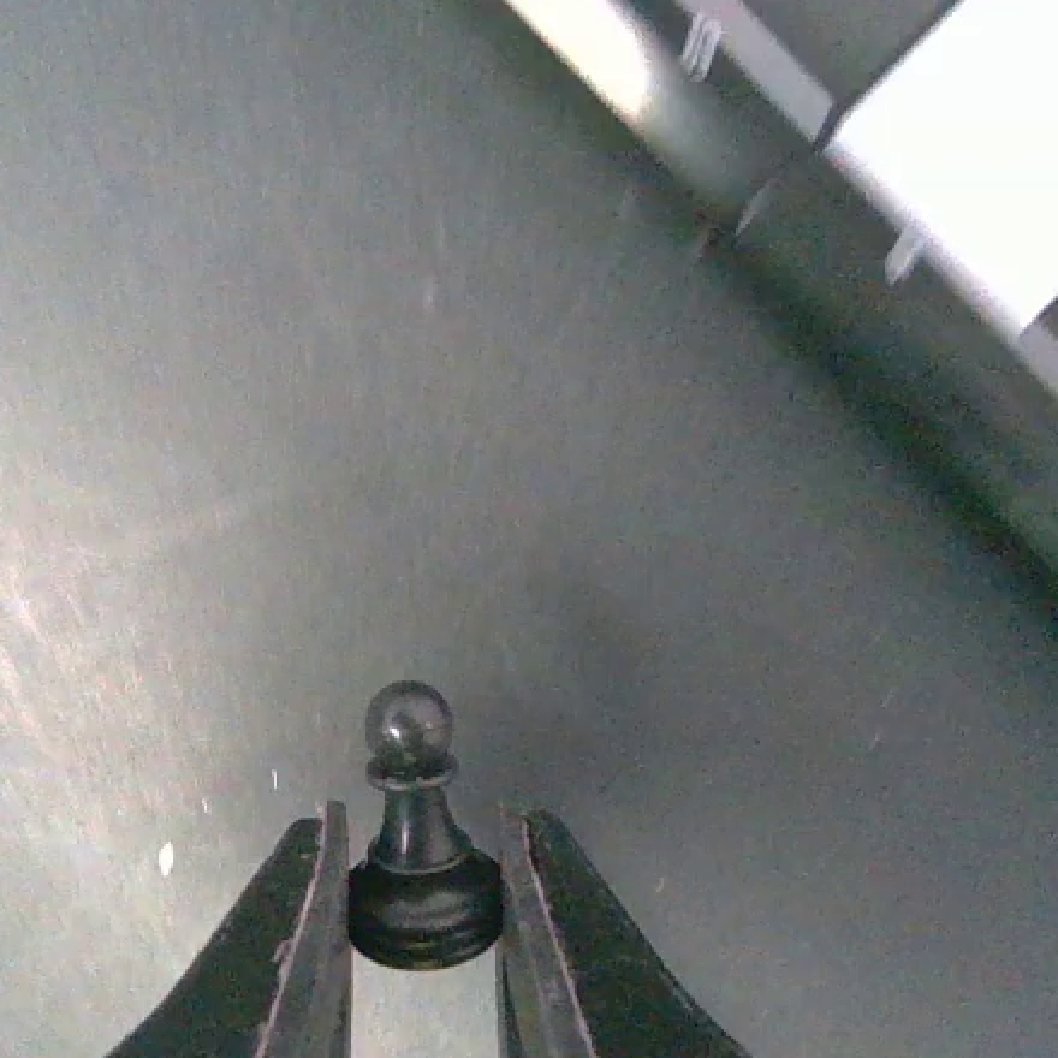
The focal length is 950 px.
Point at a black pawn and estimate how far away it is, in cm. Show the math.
Location: (421, 886)
Edges: (425, 686), (425, 967)
Span in the image = 967 − 686 = 281 px
Real span ≈ 2.6 cm
Distance from the camera = focal length × real span ÷ span in the image = 950 × 2.6 ÷ 281 = 8.8 cm
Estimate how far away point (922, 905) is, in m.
0.127
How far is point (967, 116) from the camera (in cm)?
10.8
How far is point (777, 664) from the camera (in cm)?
12.6
